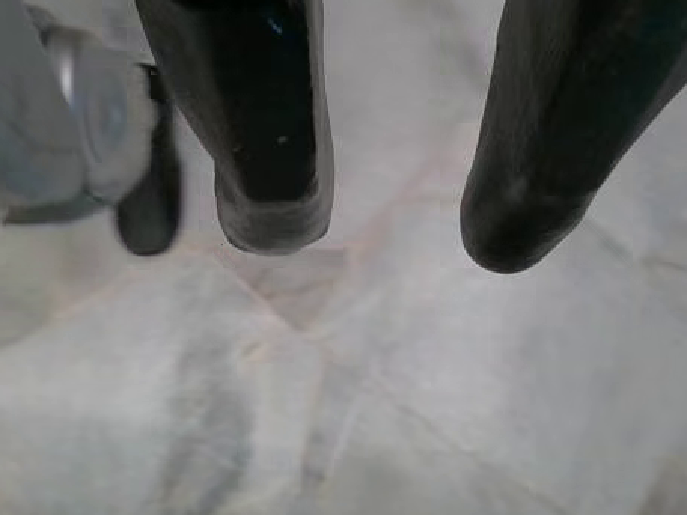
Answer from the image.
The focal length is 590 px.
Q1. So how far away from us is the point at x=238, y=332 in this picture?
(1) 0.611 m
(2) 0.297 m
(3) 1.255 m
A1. 1

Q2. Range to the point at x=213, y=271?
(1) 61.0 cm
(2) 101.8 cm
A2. 1

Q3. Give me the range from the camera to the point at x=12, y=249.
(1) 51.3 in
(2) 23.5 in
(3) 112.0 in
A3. 2

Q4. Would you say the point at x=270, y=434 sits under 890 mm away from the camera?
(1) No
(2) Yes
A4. 2

